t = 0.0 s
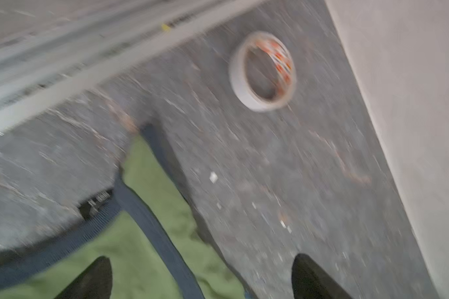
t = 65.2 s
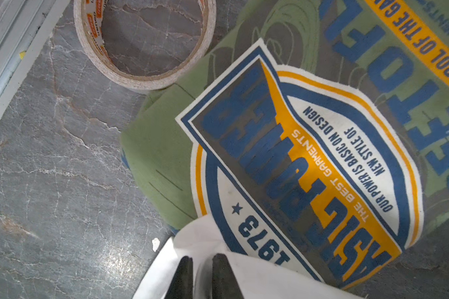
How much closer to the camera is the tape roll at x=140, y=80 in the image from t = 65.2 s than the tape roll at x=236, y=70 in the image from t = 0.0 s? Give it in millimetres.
133 mm

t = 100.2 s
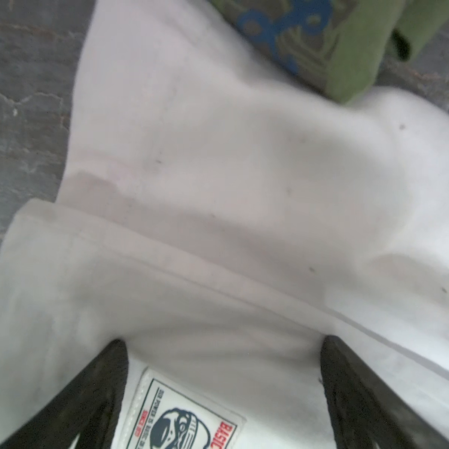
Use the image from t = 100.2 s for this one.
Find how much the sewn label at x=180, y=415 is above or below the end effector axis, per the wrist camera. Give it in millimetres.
down: 22 mm

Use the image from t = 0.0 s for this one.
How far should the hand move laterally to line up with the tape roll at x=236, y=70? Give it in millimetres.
right: 46 mm

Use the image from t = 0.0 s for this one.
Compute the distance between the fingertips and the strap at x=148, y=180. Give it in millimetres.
157 mm

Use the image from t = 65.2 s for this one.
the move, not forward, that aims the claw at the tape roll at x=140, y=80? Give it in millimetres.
left: 38 mm / up: 60 mm

